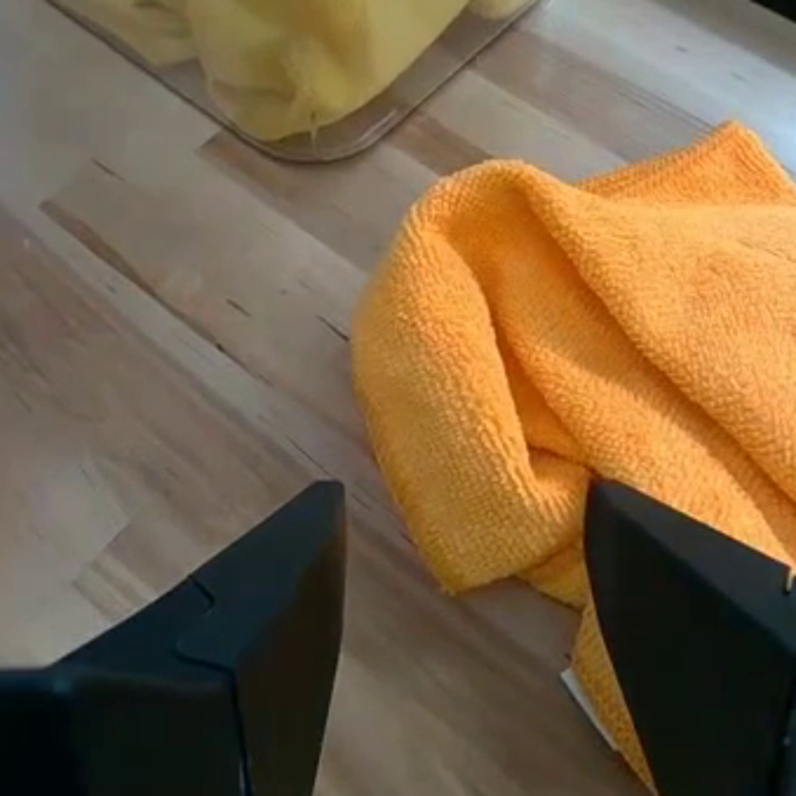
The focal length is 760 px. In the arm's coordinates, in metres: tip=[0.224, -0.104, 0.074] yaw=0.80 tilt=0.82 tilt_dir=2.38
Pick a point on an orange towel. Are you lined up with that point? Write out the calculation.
Orange towel: at (766, 405)
Going straight down, the gripper lands at: (442, 615)
Gap right in the picture ≈ 0.071 m
Gap up in the picture ≈ 0.038 m
Picture right, in the arm's axes = (cos(yaw), sin(yaw)) = (cos(0.80), sin(0.80)) = (0.697, 0.717)
Picture up, in the arm's axes = (-sin(yaw), cos(yaw)) = (-0.717, 0.697)
Move = gap right · picture right + gap up · picture up = 0.071 · (0.697, 0.717) + 0.038 · (-0.717, 0.697) = (0.022, 0.077) m
New position = tip + move = (0.224, -0.104) + (0.022, 0.077) = (0.246, -0.027) m
Length of the move = √(0.022² + 0.077²) = 0.080 m
Lined up (within 0.02 m)? 0.080 ≥ 0.02, so no
